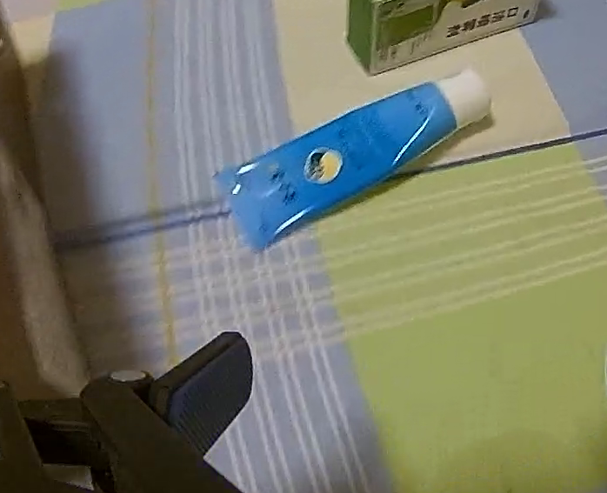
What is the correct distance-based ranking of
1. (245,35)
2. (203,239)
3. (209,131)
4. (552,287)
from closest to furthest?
(552,287) → (203,239) → (209,131) → (245,35)

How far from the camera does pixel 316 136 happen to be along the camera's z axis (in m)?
0.32

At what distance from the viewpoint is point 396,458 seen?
9.96 inches

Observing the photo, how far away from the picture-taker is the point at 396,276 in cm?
29.3

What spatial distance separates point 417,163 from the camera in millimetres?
321

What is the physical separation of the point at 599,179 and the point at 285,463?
0.21 metres

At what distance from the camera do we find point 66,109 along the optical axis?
0.35 metres

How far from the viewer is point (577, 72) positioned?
1.127 feet

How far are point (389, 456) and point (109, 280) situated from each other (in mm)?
150

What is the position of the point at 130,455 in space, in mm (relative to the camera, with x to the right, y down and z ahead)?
(-24, 28, 81)

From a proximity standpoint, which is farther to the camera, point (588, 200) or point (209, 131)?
point (209, 131)

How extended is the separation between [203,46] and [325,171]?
11.8 centimetres

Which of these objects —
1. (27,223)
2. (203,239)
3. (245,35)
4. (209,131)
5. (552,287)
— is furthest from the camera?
(245,35)

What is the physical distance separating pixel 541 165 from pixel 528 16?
10.6 cm

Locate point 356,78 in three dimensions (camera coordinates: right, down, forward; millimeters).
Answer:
(28, -92, 347)

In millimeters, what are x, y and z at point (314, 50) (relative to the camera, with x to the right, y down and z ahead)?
(4, -111, 358)

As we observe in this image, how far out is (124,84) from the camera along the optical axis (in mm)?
353

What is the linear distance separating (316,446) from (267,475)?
2.4 centimetres

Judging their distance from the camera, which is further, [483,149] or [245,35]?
[245,35]

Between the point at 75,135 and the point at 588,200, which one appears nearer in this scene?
the point at 588,200

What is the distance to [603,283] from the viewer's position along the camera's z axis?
0.28m

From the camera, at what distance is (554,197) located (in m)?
0.31

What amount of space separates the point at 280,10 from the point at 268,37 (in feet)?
0.08
